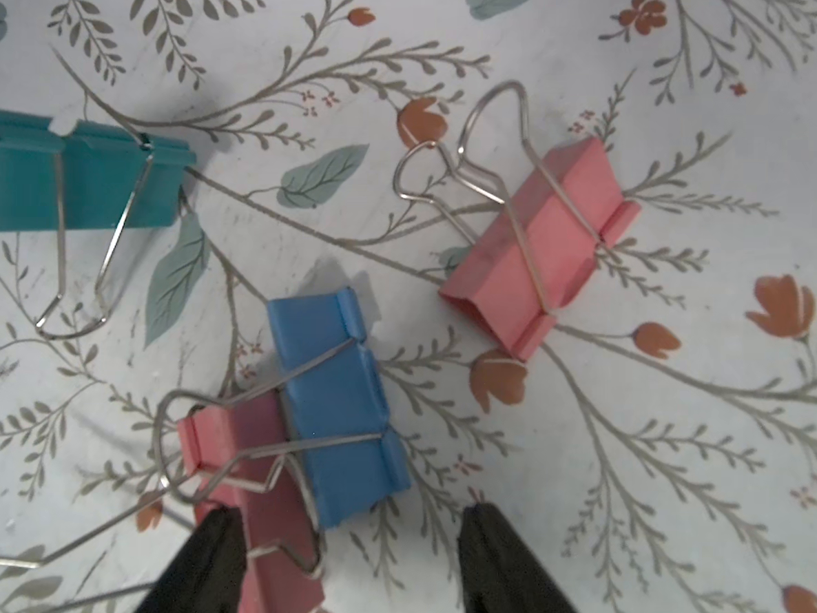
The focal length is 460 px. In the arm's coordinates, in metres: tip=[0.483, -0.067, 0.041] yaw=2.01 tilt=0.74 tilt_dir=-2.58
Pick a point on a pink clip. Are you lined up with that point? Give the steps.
Pink clip: at (538, 244)
Going straight down, the gripper lands at: (352, 513)
Gap right in the image ≈ 0.047 m
Gap up in the image ≈ 0.060 m
Image right, in the arm's axes = (cos(yaw), sin(yaw)) = (cos(2.01), sin(2.01)) = (-0.425, 0.905)
Image up, in the arm's axes = (-sin(yaw), cos(yaw)) = (-0.905, -0.425)
Move = gap right × image right + gap up × image up = 0.047 × (-0.425, 0.905) + 0.060 × (-0.905, -0.425) = (-0.074, 0.017) m
New position = tip + move = (0.483, -0.067) + (-0.074, 0.017) = (0.409, -0.050) m
Distance to move = √((-0.074)² + 0.017²) = 0.076 m
Lined up (within 0.02 m)? 0.076 ≥ 0.02, so no
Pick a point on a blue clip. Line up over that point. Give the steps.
Blue clip: at (329, 405)
Going straight down, the gripper lands at: (352, 513)
Gap right in the image ≈ -0.006 m
Gap up in the image ≈ 0.023 m
Image right, in the arm's axes = (cos(yaw), sin(yaw)) = (cos(2.01), sin(2.01)) = (-0.425, 0.905)
Image up, in the arm's axes = (-sin(yaw), cos(yaw)) = (-0.905, -0.425)
Move = gap right × image right + gap up × image up = -0.006 × (-0.425, 0.905) + 0.023 × (-0.905, -0.425) = (-0.018, -0.015) m
New position = tip + move = (0.483, -0.067) + (-0.018, -0.015) = (0.465, -0.082) m
Distance to move = √((-0.018)² + (-0.015)²) = 0.023 m
Lined up to begin with (within 0.02 m)? 0.023 ≥ 0.02, so no
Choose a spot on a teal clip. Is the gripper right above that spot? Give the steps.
Teal clip: at (75, 182)
Going straight down, the gripper lands at: (352, 513)
Gap right in the image ≈ -0.068 m
Gap up in the image ≈ 0.073 m
Image right, in the arm's axes = (cos(yaw), sin(yaw)) = (cos(2.01), sin(2.01)) = (-0.425, 0.905)
Image up, in the arm's axes = (-sin(yaw), cos(yaw)) = (-0.905, -0.425)
Move = gap right × image right + gap up × image up = -0.068 × (-0.425, 0.905) + 0.073 × (-0.905, -0.425) = (-0.037, -0.093) m
New position = tip + move = (0.483, -0.067) + (-0.037, -0.093) = (0.446, -0.160) m
Distance to move = √((-0.037)² + (-0.093)²) = 0.100 m
Lined up (within 0.02 m)? 0.100 ≥ 0.02, so no
